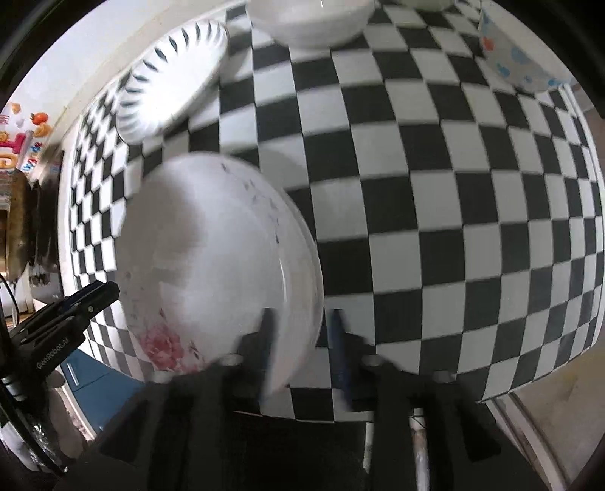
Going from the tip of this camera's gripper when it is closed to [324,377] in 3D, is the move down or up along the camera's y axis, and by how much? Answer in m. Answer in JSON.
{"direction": "down", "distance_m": 0.084}

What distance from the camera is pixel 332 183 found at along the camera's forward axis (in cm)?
19.1

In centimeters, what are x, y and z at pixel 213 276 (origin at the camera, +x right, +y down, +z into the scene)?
(-7.9, 1.7, 19.7)

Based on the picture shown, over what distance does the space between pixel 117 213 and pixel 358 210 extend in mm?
312

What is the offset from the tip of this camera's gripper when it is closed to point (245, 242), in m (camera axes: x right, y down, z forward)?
(-0.047, -0.049, 0.058)

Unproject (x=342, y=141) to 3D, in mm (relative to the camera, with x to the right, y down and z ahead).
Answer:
(36, -101, 185)

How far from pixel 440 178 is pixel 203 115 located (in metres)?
0.25

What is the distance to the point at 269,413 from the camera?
0.23 m

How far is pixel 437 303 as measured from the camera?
18.2cm

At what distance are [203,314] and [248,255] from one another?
0.243 ft

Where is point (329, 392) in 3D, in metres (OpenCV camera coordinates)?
(0.028, 0.138, 0.211)

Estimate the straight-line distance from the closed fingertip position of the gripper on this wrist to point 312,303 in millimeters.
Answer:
36

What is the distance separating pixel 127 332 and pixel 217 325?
0.21 m

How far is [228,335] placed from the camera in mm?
190

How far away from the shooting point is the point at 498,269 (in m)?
0.17

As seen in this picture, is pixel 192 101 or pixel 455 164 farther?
pixel 192 101

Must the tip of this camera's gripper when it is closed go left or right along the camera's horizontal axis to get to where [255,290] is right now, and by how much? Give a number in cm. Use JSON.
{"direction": "left", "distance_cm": 3.8}

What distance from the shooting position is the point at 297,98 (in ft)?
0.61

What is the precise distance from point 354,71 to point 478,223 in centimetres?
18.7

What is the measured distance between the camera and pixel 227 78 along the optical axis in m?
0.20

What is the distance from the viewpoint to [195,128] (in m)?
0.21

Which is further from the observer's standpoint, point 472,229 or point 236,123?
point 236,123

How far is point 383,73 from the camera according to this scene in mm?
166

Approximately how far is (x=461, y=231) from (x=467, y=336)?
0.10m

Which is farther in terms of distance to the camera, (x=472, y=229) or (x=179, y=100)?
(x=179, y=100)
